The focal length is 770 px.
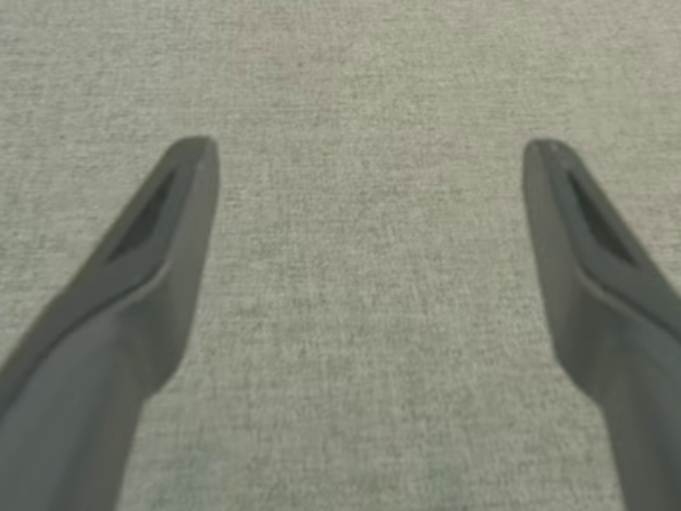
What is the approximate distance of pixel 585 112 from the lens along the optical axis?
209 millimetres

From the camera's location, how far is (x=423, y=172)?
19.1cm

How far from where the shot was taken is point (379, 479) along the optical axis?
14.8 cm

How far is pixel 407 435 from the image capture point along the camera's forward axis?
153mm

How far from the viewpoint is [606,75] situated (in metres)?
0.220

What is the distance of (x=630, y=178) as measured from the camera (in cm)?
19.5

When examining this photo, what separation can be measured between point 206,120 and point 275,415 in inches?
3.21

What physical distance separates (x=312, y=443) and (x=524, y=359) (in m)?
0.047

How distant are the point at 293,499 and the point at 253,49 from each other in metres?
0.126

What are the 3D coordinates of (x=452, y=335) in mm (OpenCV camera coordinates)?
(23, 16, 165)

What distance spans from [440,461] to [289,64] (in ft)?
0.380

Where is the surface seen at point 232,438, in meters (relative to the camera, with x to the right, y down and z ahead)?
(-0.020, 0.034, 0.150)

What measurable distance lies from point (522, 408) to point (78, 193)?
0.109 m

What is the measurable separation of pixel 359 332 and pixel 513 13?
129 millimetres

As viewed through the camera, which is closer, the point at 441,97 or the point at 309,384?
the point at 309,384

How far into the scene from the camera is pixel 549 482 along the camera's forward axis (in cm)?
15.0

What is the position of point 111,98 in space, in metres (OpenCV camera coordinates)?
(-0.061, -0.041, 0.199)

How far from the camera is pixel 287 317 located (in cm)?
16.5

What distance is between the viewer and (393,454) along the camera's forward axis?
15.1 centimetres
